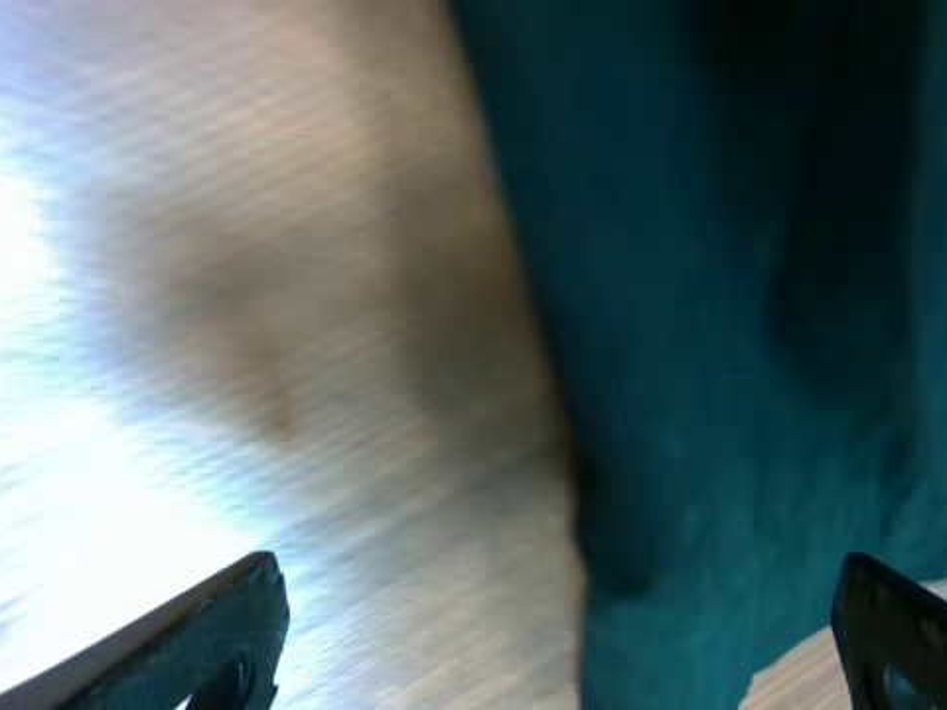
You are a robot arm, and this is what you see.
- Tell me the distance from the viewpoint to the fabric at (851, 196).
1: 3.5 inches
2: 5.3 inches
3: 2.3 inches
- 2
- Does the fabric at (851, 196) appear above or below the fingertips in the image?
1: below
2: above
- 2
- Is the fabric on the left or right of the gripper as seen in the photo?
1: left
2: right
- 2
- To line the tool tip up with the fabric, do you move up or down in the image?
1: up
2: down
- 1
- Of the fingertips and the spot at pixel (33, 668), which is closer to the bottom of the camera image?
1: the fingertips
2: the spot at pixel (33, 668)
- 2
